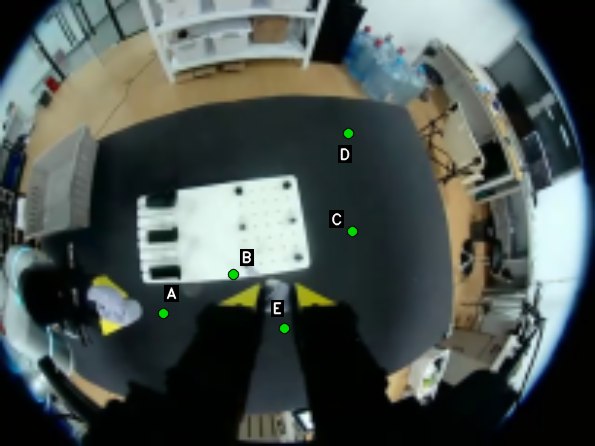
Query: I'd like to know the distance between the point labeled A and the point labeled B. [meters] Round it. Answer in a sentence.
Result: In the real scene, the point labeled A and the point labeled B are separated by 0.16 m, point to point.
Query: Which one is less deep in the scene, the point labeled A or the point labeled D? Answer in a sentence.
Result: Between the point labeled A and the point labeled D, the one closer to the camera is the point labeled A.
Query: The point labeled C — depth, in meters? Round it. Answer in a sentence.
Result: From the viewpoint of this photo, the point labeled C is 0.34 m away.
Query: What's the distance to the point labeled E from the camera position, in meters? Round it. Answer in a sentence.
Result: From the lens, the point labeled E is about 0.29 m away.
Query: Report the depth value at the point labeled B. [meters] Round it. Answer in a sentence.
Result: As far as I can tell, the point labeled B is 0.29 m from the camera.
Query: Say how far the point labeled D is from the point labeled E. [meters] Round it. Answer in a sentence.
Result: A straight line from the point labeled D to the point labeled E would be 0.40 m long.
